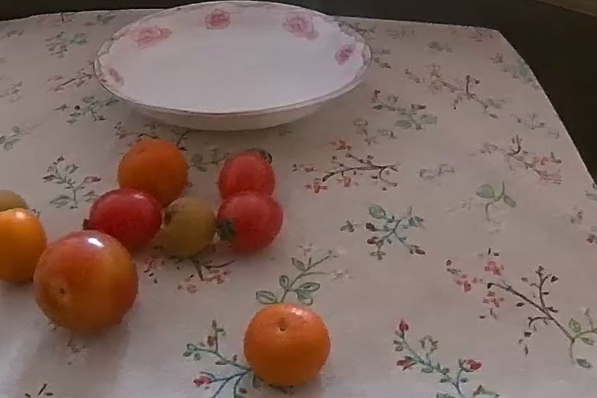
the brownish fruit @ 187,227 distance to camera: 0.248 metres.
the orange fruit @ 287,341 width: 0.032 metres.
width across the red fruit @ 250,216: 0.031 metres.
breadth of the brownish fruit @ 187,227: 0.024 metres.
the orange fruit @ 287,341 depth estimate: 0.201 metres.
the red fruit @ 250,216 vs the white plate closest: The red fruit.
